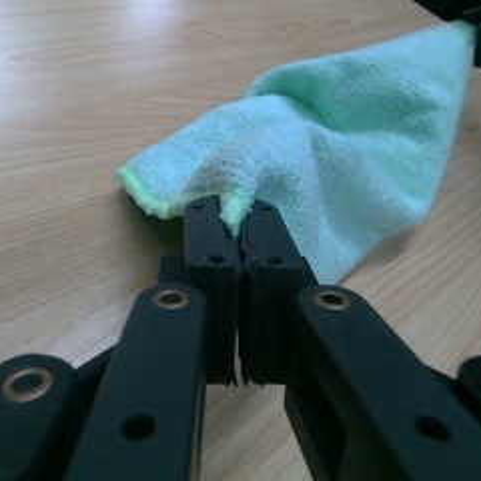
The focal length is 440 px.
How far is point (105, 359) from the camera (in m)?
0.07
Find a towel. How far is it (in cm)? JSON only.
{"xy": [329, 145], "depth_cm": 18.5}
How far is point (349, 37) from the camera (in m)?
0.39
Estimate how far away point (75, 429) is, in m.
0.06
